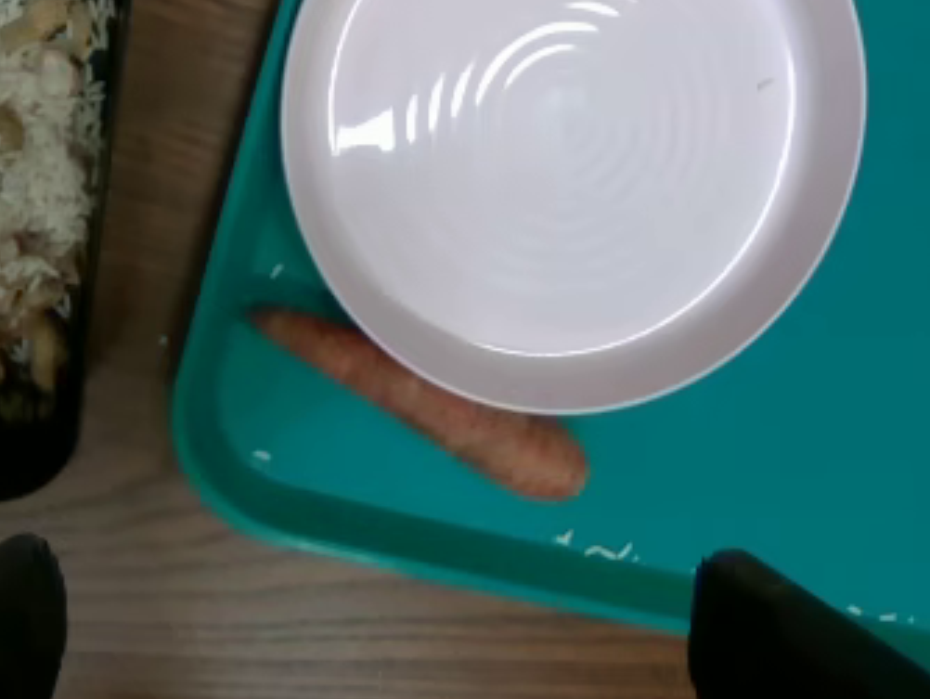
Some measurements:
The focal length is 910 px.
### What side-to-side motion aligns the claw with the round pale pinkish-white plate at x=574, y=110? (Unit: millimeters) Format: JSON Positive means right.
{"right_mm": 63}

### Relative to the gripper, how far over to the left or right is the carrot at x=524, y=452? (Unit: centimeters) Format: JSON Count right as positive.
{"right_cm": 4.7}

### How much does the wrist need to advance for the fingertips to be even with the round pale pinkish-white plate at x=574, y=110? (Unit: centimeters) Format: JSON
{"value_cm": 21.5}

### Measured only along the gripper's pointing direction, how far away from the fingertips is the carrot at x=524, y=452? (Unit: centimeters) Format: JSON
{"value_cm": 16.5}

